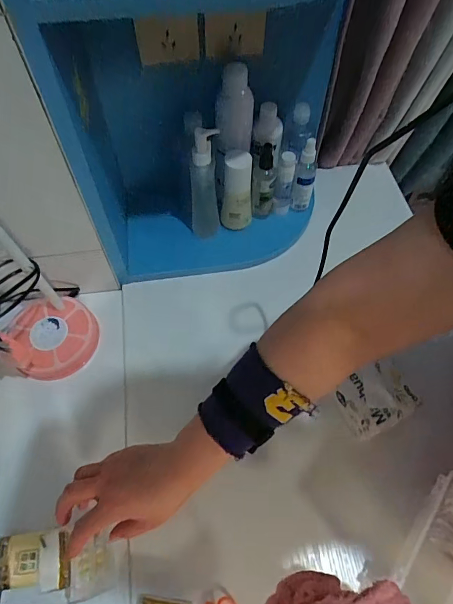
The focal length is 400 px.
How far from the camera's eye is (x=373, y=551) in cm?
47.4

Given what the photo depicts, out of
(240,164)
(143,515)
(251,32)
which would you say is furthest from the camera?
(240,164)

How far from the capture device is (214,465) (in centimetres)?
40.7

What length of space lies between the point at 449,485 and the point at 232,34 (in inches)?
24.32

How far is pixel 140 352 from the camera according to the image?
58.3 centimetres

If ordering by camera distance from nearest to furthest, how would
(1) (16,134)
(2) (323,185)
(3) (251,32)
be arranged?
(1) (16,134)
(3) (251,32)
(2) (323,185)

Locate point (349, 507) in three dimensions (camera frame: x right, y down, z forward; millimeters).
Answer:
(155, 259, 501)

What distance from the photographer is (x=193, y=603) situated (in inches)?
17.56

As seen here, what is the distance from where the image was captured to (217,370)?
0.58 m

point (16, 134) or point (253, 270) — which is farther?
point (253, 270)

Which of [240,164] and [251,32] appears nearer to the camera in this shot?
[251,32]

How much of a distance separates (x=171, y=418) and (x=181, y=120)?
43.2cm

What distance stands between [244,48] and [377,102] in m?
0.23

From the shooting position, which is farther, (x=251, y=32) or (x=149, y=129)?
(x=149, y=129)

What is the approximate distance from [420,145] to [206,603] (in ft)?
2.60

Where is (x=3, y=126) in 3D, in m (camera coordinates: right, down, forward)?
(-0.239, -0.188, 0.427)

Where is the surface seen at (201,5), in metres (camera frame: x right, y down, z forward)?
(-0.022, -0.263, 0.353)

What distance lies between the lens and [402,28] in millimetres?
520

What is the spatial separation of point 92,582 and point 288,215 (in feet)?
1.97

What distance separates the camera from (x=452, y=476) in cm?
45.4

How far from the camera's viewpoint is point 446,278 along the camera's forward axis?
28.4 centimetres

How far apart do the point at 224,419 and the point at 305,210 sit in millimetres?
456

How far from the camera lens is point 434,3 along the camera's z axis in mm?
501
